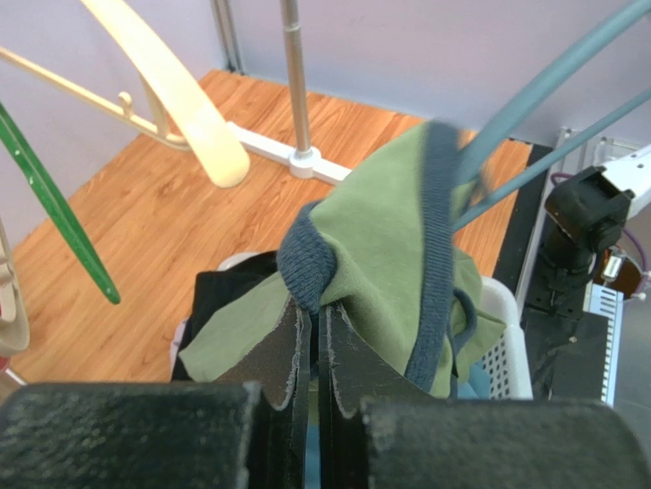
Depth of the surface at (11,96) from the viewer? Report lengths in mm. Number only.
629
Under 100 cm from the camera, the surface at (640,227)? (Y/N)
Y
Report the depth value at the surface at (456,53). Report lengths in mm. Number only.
807
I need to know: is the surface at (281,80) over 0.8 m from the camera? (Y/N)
Y
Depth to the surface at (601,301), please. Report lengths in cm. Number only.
59.8
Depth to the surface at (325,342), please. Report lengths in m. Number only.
0.099
